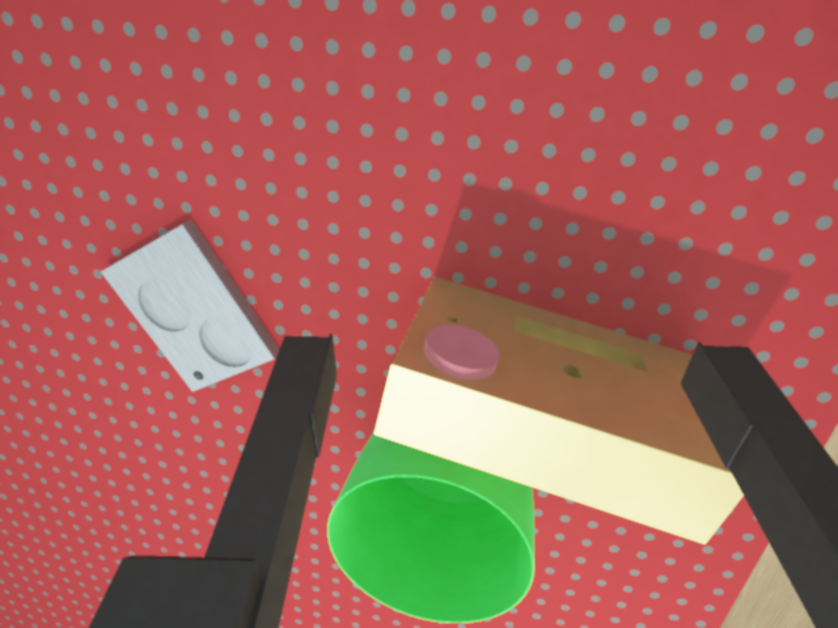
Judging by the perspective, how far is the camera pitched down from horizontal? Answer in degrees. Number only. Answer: 60
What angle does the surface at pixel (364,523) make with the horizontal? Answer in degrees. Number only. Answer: 87
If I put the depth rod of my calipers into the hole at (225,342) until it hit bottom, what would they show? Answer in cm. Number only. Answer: 0.4
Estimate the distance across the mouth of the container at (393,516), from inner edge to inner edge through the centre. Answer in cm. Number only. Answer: 13.6
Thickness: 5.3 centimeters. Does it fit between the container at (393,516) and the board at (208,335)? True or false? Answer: true
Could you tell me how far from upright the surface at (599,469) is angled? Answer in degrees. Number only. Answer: 90
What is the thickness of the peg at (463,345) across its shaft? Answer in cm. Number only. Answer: 4.2
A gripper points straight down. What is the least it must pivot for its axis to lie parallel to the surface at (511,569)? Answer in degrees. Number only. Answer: 2
